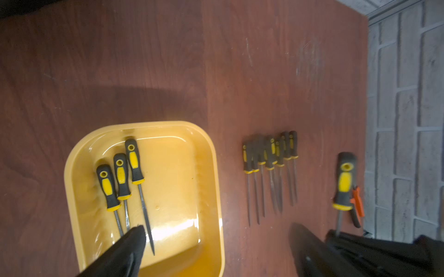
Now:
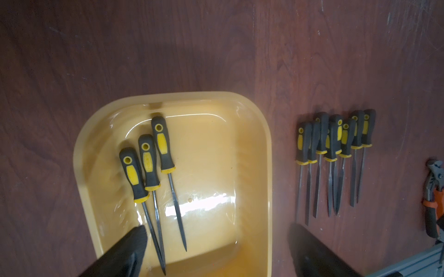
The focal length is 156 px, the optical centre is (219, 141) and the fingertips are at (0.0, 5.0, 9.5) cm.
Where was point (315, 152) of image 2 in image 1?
[257, 163]
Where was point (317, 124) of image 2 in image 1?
[255, 142]
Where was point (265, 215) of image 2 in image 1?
[217, 215]
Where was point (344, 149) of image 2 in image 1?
[279, 160]
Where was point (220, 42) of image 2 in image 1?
[180, 85]
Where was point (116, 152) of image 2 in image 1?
[93, 168]
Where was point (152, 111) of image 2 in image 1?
[126, 135]
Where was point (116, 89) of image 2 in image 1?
[96, 119]
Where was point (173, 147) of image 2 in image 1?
[142, 163]
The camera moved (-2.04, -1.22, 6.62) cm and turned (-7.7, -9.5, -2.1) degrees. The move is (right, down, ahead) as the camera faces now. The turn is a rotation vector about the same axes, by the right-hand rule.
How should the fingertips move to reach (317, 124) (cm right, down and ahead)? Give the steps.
Same point in image 1: (255, 142)
Lens distortion: small
With the camera's turn undone = (255, 142) rotated by (7.7, 9.5, 2.1) degrees = (284, 122)
Parallax in x = 284 − 317 = -33 px
Pixels from centre = 284 − 219 = 65 px
Depth = (focal length × move right − pixels from centre × move ahead) / parallax = (156 × (-2.04) − 65 × 6.62) / (-33) = (-318.24 − 430.3) / (-33) = -748.54 / (-33) = 22.7 cm
Right of the camera ≈ 14.5 cm
Down from the camera ≈ -2.4 cm
Offset = (right, down, depth) − fingertips = (14.5, -2.4, 22.7) − (0.0, 5.0, 9.5) = (14.5, -7.4, 13.2) cm
Between the fingers? no
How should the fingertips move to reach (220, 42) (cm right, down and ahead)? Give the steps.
Same point in image 1: (180, 85)
Lens distortion: small
With the camera's turn undone = (180, 85) rotated by (7.7, 9.5, 2.1) degrees = (208, 61)
Parallax in y = 61 − 42 = 19 px
Pixels from centre = 61 − 141 = -80 px
Depth = (focal length × move down − pixels from centre × move ahead) / parallax = (156 × (-1.22) − (-80) × 6.62) / 19 = (-190.32 − (-529.6)) / 19 = 339.28 / 19 = 17.9 cm
Right of the camera ≈ 0.2 cm
Down from the camera ≈ -10.8 cm
Offset = (right, down, depth) − fingertips = (0.2, -10.8, 17.9) − (0.0, 5.0, 9.5) = (0.2, -15.8, 8.4) cm
Between the fingers? no
